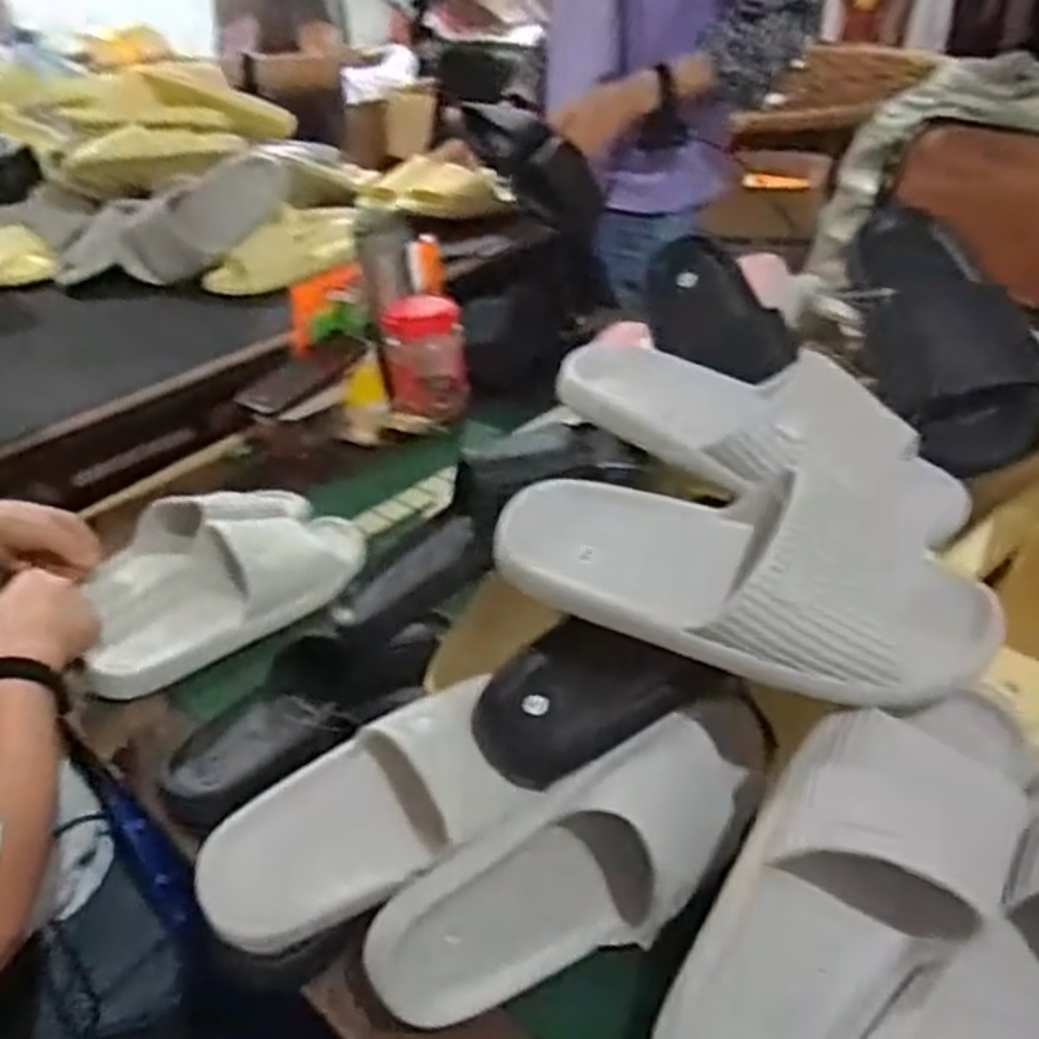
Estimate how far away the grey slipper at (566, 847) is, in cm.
57.7
